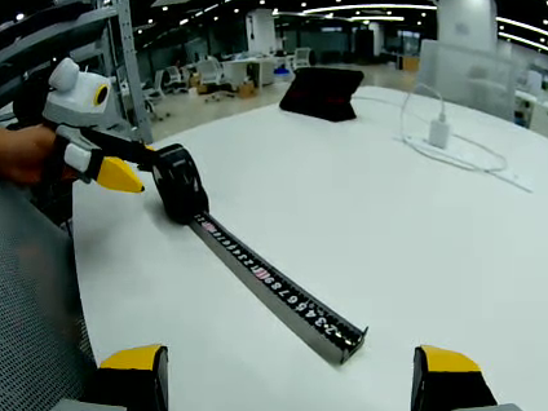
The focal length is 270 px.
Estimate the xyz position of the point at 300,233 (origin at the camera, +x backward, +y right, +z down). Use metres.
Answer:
(-0.279, 0.027, 0.029)

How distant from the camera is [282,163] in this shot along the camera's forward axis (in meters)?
0.415

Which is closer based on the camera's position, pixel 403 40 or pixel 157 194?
pixel 157 194

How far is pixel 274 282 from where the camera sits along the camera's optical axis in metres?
0.218

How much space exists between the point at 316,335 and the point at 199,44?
21.050 ft

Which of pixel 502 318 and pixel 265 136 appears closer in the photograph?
pixel 502 318

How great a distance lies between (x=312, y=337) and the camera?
0.177m

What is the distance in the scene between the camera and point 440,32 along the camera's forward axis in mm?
3339

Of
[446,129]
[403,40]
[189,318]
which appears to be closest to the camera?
[189,318]

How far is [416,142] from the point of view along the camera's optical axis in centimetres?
44.7

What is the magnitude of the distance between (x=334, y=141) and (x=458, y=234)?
0.286 meters

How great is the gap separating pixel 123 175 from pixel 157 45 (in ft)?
20.408

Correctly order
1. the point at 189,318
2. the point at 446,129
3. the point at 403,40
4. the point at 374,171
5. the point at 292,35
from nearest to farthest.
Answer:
the point at 189,318, the point at 374,171, the point at 446,129, the point at 403,40, the point at 292,35

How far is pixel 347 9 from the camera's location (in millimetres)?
4727

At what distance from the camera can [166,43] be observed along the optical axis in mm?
4854

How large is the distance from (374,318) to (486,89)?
1163 millimetres

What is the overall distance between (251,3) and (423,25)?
12.085 ft

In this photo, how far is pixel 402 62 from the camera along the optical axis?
4.567m

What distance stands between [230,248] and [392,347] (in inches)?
6.60

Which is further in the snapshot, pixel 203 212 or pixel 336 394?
pixel 203 212

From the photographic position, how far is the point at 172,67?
194.44 inches

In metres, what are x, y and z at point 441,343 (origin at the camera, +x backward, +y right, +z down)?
(-0.155, 0.122, 0.102)

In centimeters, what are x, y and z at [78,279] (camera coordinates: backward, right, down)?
(-24.8, -22.7, 8.3)
